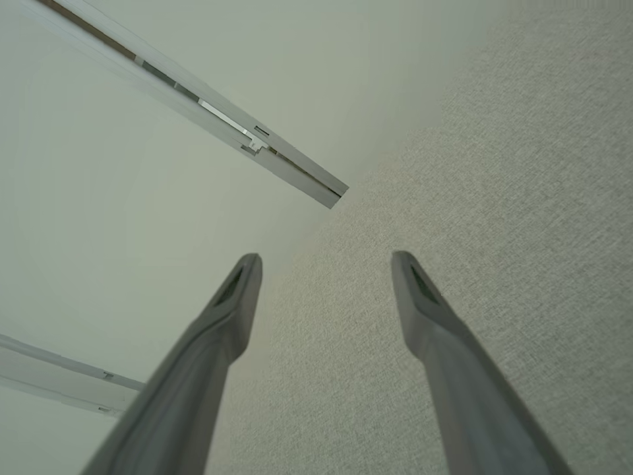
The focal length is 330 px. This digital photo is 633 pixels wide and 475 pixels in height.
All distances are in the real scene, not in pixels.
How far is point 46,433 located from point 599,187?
1.481 m

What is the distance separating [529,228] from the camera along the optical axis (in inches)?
7.73

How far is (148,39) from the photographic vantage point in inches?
23.84

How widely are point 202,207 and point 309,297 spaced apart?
531mm

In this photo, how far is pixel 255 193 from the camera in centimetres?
79.3

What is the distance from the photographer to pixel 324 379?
28.2cm

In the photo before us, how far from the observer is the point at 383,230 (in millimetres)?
320

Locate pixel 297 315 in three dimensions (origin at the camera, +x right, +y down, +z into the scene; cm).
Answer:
(-2.2, 9.1, 38.1)

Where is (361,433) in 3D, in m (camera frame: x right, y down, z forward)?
(0.031, 0.136, 0.225)

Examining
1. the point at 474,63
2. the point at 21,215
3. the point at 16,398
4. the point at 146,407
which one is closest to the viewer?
the point at 146,407

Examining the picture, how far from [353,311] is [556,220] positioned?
16.8cm

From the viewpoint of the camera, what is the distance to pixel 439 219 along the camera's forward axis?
0.262 metres

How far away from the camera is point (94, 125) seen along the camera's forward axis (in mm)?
683

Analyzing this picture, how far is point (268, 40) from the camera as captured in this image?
61.7 cm

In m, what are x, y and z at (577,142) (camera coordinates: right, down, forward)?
(0.160, -0.058, 0.197)

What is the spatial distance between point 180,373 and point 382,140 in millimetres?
730

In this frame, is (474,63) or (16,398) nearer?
(474,63)

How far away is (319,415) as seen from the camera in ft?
0.873

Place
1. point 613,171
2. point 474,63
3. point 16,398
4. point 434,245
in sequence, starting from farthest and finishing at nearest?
point 16,398
point 474,63
point 434,245
point 613,171

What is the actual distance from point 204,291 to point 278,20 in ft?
2.344

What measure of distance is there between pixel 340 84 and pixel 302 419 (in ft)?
2.003

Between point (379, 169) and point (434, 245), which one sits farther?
point (379, 169)

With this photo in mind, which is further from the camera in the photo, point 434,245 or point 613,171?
point 434,245
